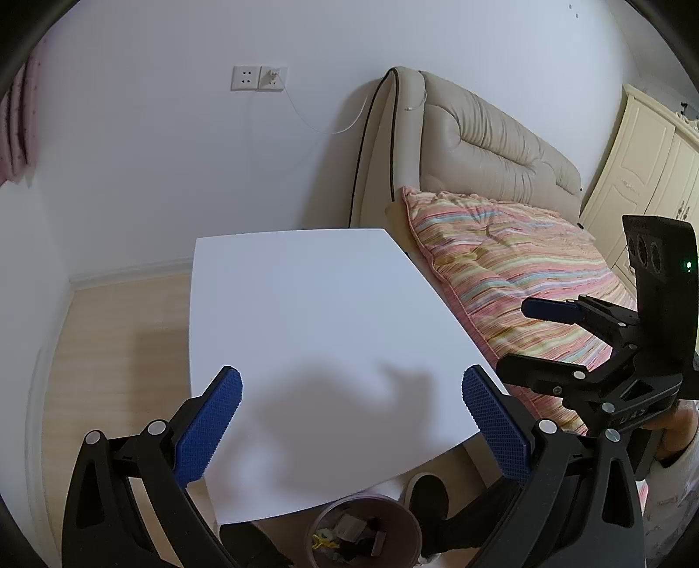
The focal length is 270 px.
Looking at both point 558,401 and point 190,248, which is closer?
point 558,401

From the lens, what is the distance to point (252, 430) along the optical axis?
203mm

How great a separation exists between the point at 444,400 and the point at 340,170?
2.920 feet

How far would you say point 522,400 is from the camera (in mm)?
428

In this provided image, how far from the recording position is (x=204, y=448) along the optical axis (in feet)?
0.231

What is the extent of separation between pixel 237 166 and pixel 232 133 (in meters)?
0.118

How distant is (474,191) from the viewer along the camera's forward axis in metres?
0.804

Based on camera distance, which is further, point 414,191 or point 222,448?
point 414,191

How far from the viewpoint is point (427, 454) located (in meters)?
0.220

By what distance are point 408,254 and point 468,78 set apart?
797 millimetres

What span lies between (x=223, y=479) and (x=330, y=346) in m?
0.179

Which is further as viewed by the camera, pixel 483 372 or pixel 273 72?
pixel 273 72

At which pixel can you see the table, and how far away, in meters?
(315, 306), 0.328 meters

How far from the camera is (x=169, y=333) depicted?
2.452 feet

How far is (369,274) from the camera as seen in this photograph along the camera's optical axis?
0.400 metres

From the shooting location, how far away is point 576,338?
20.23 inches

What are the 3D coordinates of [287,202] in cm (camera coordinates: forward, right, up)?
(94.1, -24.5, 35.1)

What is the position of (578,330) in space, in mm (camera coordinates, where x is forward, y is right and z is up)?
(547, 625, -95)
